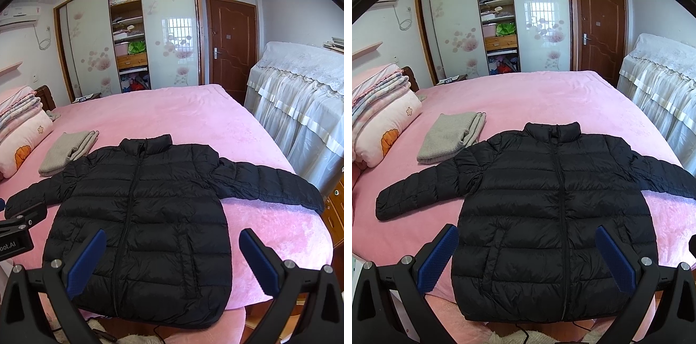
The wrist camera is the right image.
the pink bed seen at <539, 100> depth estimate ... 836 mm
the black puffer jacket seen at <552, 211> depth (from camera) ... 360 mm
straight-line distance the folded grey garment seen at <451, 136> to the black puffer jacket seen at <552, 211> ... 475 mm
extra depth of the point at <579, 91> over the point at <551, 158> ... 414 mm
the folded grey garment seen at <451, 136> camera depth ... 591 mm
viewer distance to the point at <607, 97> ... 821 mm
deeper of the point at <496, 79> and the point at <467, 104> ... The point at <496, 79>
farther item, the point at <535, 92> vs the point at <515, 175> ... The point at <535, 92>
